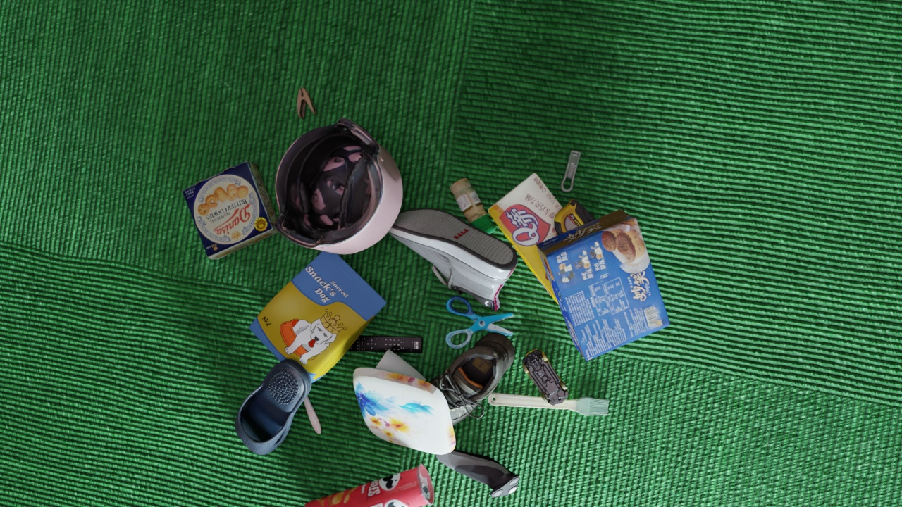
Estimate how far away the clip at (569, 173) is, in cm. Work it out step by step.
Opposite edges: (575, 150), (565, 192)
Real span across the view ≈ 7.7 cm
Span in the image = √((575 - 565)² + (192 - 150)²) = 43 px
Focal length ≈ 650 px
Depth = focal length × real span / span in the image = 650 × 7.7 / 43 = 116.4 cm
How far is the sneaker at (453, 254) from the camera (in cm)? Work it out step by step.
Opposite edges: (393, 223), (506, 281)
Real span across the view ≈ 22.8 cm
Span in the image = √((506 - 393)² + (281 - 223)²) = 127 px
Depth = focal length × real span / span in the image = 650 × 22.8 / 127 = 116.7 cm
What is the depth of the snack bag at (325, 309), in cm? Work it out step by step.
Opposite edges: (358, 274), (277, 358)
Real span across the view ≈ 21.3 cm
Span in the image = √((358 - 277)² + (358 - 274)²) = 117 px
Depth = focal length × real span / span in the image = 650 × 21.3 / 117 = 118.3 cm
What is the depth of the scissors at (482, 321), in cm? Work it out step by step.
Opposite edges: (446, 334), (512, 334)
Real span across the view ≈ 12.2 cm
Span in the image = 512 - 446 = 66 px
Depth = focal length × real span / span in the image = 650 × 12.2 / 66 = 120.2 cm
